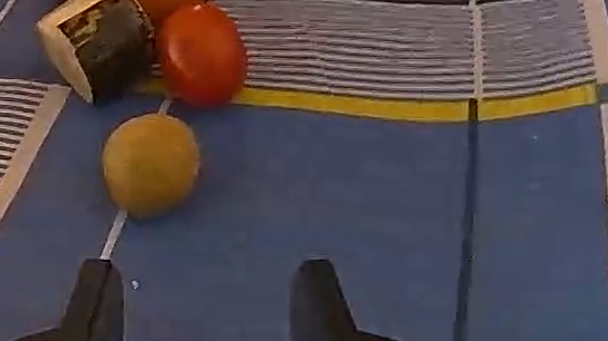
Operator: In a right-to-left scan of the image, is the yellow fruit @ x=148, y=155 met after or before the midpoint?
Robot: after
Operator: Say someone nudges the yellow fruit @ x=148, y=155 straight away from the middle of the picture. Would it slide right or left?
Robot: left
